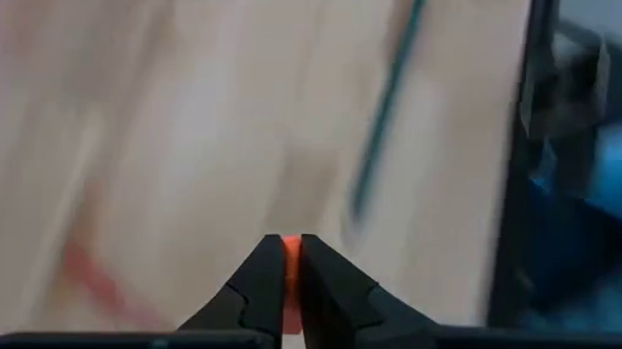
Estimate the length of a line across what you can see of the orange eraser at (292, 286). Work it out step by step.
True span ~ 2.3 cm
Opposite edges: (292, 236), (292, 333)
Span in the image = 333 - 236 = 97 px
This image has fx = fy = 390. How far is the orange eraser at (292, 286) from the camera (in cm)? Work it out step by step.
Depth = focal length * true span / span in the image = 390 * 2.3 / 97 = 9.2 cm
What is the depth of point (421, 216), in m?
0.227
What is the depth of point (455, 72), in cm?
24.8
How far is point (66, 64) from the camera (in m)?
0.206
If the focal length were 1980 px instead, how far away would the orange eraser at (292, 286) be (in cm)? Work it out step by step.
Depth = focal length * true span / span in the image = 1980 * 2.3 / 97 = 46.9 cm
